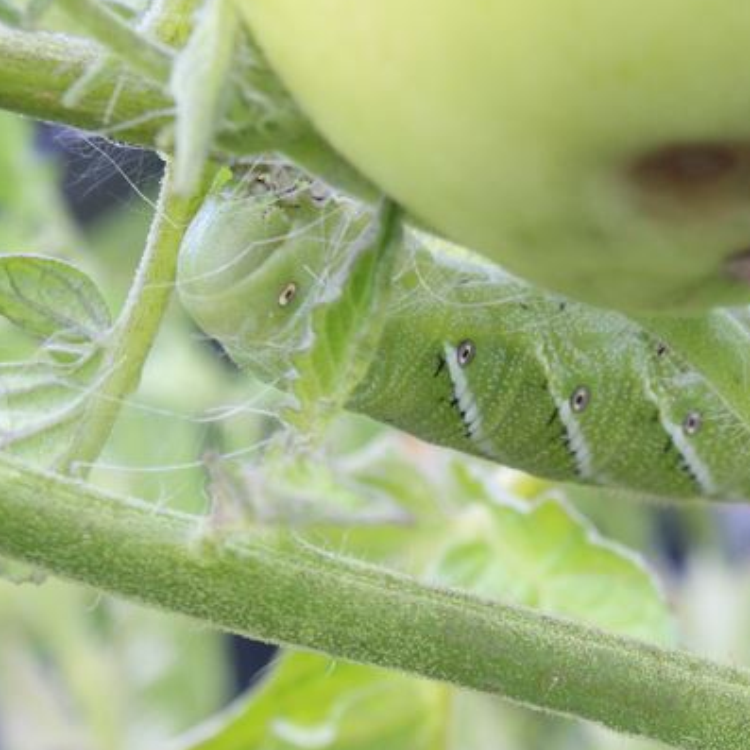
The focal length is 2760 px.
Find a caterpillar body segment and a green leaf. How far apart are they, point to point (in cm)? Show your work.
Caterpillar body segment: at (648, 395), depth ≈ 20.4 cm
Green leaf: at (550, 565), depth ≈ 22.2 cm
Difference in the image plane ≈ 1.6 cm
Depth difference = 22.2 - 20.4 = 1.8 cm
Distance = √(difference in the image plane² + depth difference²) = √(1.6² + 1.8²) = 2.4 cm
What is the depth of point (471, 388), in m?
0.196
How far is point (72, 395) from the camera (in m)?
0.162
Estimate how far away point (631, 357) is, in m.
0.204
